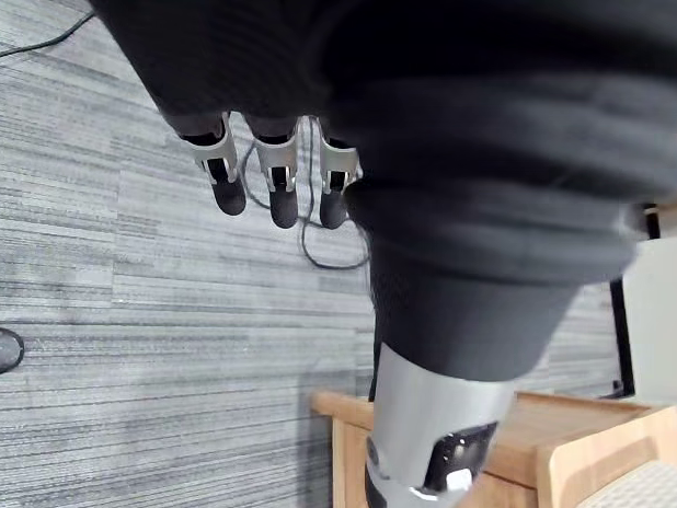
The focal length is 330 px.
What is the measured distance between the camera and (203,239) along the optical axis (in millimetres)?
602

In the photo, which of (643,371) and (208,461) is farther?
(643,371)

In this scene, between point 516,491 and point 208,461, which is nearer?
point 516,491

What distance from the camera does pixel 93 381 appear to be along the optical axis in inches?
19.28

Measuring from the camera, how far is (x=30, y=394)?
45.4 cm

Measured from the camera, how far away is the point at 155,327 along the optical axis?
539 mm

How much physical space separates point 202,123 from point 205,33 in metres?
0.05

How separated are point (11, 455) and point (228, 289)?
35.4 cm

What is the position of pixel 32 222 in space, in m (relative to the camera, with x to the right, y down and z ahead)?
(-0.443, -0.045, 0.492)

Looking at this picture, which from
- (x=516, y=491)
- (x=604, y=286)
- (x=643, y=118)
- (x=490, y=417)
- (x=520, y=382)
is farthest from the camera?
(x=604, y=286)

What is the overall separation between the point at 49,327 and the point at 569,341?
1463mm

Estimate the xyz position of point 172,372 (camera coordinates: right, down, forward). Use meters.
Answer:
(-0.270, 0.194, 0.540)

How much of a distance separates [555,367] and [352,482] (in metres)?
0.91

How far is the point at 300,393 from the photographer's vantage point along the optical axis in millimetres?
636

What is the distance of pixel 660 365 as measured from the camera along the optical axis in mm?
1399

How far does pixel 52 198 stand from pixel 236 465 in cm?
51.3

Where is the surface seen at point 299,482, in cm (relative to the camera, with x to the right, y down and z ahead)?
(-7.3, 42.5, 60.5)

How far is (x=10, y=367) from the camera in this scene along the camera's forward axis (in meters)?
0.45

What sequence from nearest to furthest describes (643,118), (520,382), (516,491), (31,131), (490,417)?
(643,118) → (490,417) → (516,491) → (31,131) → (520,382)

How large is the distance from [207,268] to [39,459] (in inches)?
13.42

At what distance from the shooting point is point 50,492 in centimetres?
44.4

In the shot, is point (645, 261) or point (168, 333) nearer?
point (168, 333)

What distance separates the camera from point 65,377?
47.5 centimetres
